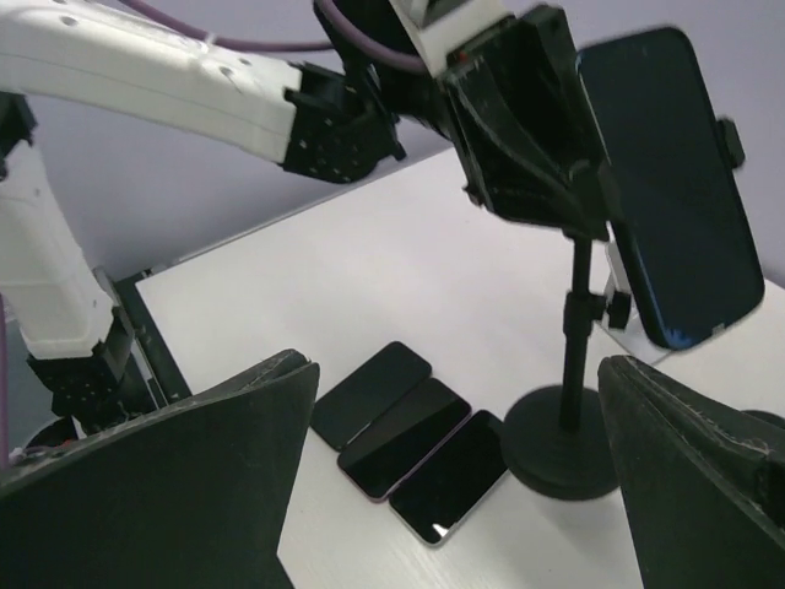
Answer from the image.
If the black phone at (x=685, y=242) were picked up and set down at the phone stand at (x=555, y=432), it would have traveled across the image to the left.
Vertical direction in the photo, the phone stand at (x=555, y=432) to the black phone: up.
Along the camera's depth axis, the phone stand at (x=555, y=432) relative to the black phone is farther.
